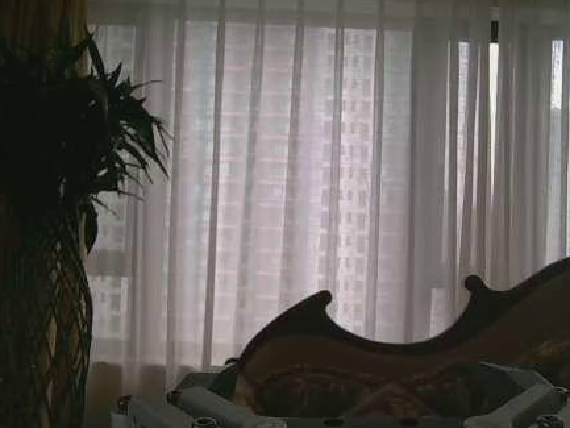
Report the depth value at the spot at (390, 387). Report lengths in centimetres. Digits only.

156.1

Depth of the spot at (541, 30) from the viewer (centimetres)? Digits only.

249.6

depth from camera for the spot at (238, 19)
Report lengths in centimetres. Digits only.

255.1

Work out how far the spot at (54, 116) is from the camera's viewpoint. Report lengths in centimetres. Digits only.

170.8

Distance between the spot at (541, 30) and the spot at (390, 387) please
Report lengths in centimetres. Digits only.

195.3

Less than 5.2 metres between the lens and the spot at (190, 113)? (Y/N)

Y

